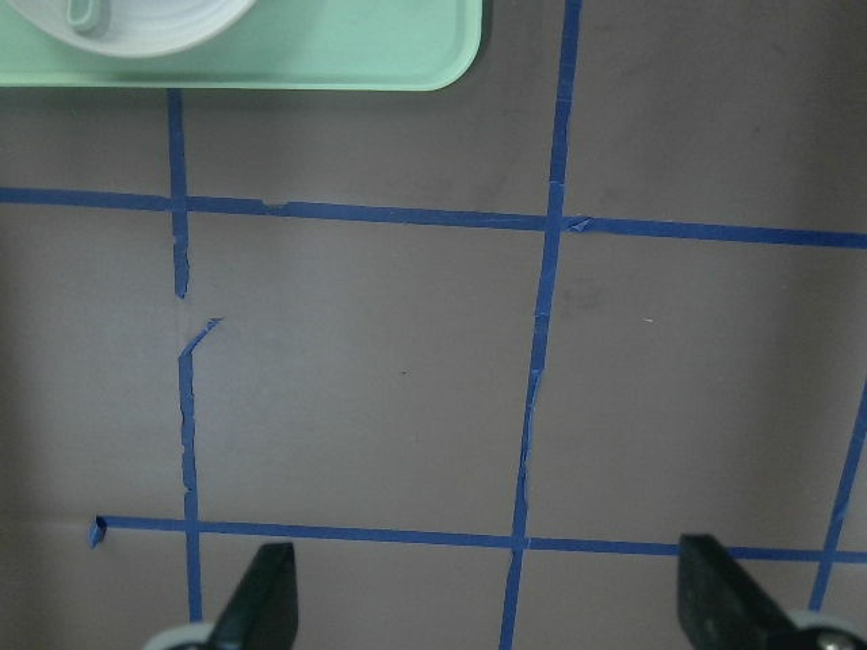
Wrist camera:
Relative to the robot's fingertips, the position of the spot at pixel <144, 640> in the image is lower.
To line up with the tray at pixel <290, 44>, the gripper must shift left.
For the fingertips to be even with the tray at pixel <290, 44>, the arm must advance 9.4 in.
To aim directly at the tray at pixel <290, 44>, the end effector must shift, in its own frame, up.
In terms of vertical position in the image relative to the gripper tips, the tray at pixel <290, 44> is further up.
